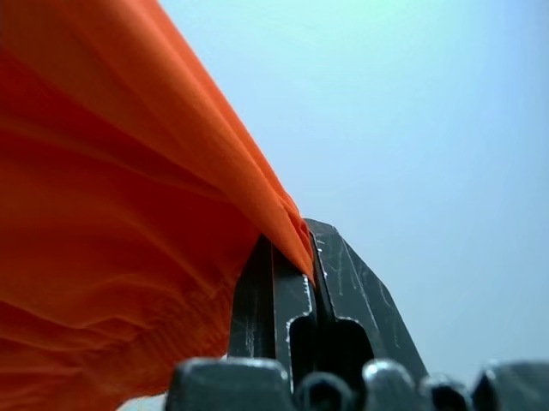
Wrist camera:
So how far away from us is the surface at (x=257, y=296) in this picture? Around 65 mm.
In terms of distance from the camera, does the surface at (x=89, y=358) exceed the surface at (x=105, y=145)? Yep.
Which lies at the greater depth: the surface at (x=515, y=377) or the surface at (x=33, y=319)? The surface at (x=33, y=319).
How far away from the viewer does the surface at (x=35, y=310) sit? Around 108 mm.
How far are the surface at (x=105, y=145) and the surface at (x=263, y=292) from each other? Around 50 mm.
